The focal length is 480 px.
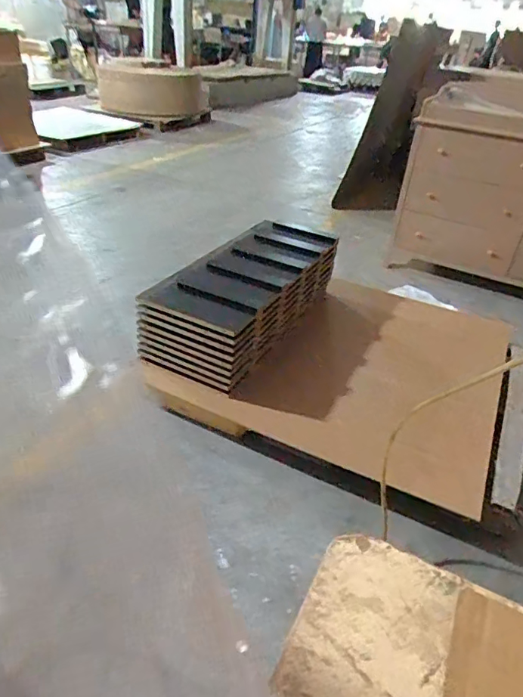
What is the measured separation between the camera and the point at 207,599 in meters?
1.138

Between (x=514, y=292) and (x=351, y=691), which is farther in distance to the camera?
(x=514, y=292)

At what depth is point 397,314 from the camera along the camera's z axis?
2.061 m

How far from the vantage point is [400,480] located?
1.352 metres

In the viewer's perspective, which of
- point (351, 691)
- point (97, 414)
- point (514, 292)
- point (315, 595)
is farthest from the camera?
point (514, 292)

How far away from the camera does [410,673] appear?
29.8 centimetres

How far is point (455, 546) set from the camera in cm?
129.3

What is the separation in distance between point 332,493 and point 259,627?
454mm

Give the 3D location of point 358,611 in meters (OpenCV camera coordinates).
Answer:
(0.066, 0.178, 0.325)

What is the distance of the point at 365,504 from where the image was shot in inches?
55.18

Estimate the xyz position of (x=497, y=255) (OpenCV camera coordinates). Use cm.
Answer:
(122.5, -48.4, 250.0)

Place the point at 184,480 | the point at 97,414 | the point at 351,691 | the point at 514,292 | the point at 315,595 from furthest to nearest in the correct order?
the point at 514,292
the point at 97,414
the point at 184,480
the point at 315,595
the point at 351,691

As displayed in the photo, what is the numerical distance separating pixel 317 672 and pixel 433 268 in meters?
2.728

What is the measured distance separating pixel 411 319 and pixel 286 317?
577mm

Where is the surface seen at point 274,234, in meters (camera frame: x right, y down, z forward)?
(0.056, -0.484, 2.052)

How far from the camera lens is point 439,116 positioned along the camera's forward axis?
2.389m

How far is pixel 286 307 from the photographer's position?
1.762m

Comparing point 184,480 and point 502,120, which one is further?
point 502,120

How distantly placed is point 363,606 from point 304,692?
0.223ft

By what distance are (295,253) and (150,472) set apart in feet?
3.287

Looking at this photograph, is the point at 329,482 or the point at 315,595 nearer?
the point at 315,595

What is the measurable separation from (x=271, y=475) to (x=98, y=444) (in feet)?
1.758

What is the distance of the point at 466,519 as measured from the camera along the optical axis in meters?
1.320
